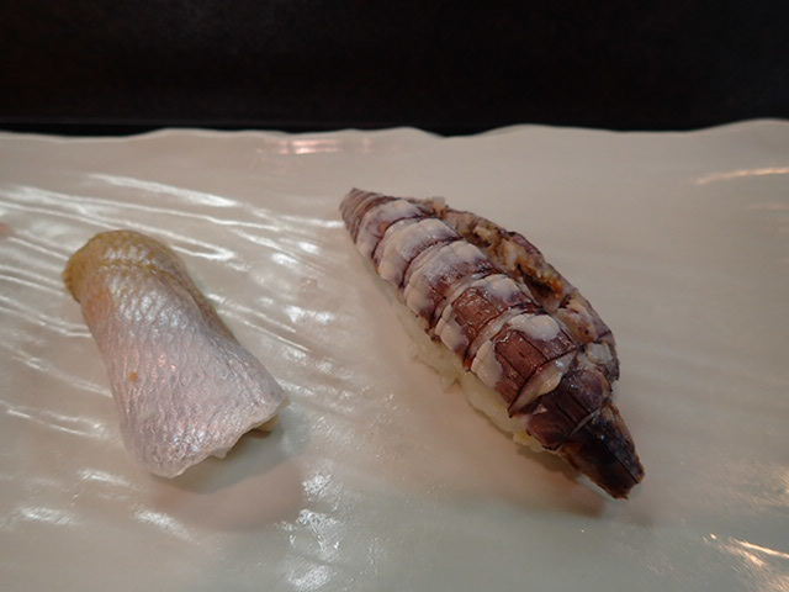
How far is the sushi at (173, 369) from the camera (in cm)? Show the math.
Opposite edges: (74, 252), (231, 449)
Physical span ≈ 5.7 cm
Span in pixels = √((231 − 74)² + (449 − 252)²) = 252 px
Focal length ≈ 570 px
Distance from the camera = focal length × physical span / span in pixels = 570 × 5.7 / 252 = 12.9 cm
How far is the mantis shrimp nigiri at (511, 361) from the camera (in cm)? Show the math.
Opposite edges: (351, 189), (642, 480)
Physical span ≈ 10.0 cm
Span in pixels = √((642 − 351)² + (480 − 189)²) = 412 px
Distance from the camera = focal length × physical span / span in pixels = 570 × 10.0 / 412 = 13.8 cm
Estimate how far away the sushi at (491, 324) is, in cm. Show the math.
Opposite edges: (354, 188), (643, 478)
Physical span ≈ 10.0 cm
Span in pixels = √((643 − 354)² + (478 − 188)²) = 409 px
Distance from the camera = focal length × physical span / span in pixels = 570 × 10.0 / 409 = 13.9 cm
